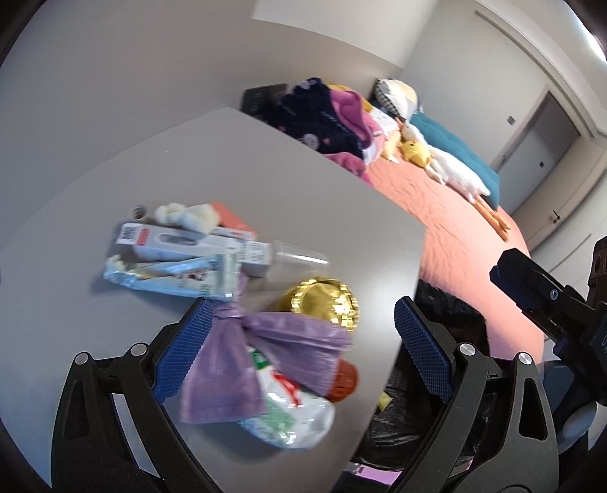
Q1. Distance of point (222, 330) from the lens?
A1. 160 millimetres, roughly.

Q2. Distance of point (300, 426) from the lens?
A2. 128 millimetres, roughly.

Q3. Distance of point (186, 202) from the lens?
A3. 260 millimetres, roughly.

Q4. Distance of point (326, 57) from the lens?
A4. 609 millimetres, roughly.

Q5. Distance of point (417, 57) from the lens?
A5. 1734 millimetres, roughly.

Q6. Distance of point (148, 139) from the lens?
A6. 303 millimetres, roughly.

